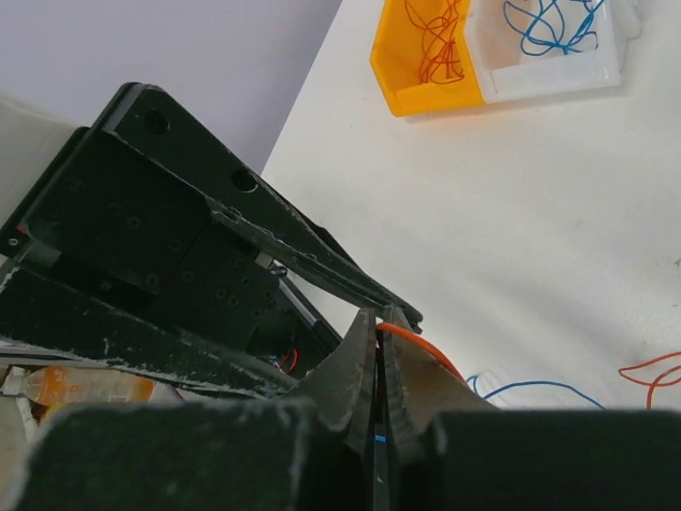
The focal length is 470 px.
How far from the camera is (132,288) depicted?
16.6 centimetres

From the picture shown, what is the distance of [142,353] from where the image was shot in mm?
157

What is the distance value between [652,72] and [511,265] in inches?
7.31

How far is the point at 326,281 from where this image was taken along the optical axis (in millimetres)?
171

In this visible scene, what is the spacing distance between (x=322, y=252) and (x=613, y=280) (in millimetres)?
264

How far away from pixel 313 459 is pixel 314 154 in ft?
2.146

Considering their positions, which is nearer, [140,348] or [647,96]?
[140,348]

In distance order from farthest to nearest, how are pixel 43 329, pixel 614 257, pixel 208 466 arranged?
pixel 614 257, pixel 43 329, pixel 208 466

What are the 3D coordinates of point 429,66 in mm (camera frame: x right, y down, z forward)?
(102, -214, 518)

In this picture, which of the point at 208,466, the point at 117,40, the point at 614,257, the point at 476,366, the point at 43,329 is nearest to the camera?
the point at 208,466

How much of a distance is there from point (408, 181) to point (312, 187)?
7.12 inches

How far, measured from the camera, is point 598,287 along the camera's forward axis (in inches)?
13.12

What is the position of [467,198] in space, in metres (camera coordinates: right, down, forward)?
(0.125, -0.056, 0.446)

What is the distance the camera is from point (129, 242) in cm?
16.5

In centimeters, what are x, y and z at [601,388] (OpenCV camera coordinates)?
(18.9, 9.7, 31.6)

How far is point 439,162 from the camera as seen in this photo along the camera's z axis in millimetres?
485

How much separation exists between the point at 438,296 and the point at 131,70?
53.9cm

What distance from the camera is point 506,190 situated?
1.360 ft

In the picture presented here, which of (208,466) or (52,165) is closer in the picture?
(208,466)

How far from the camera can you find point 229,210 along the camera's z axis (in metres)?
0.164

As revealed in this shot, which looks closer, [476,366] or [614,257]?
[614,257]

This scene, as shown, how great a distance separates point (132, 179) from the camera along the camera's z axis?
0.162 m

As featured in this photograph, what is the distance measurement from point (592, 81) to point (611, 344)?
0.203m
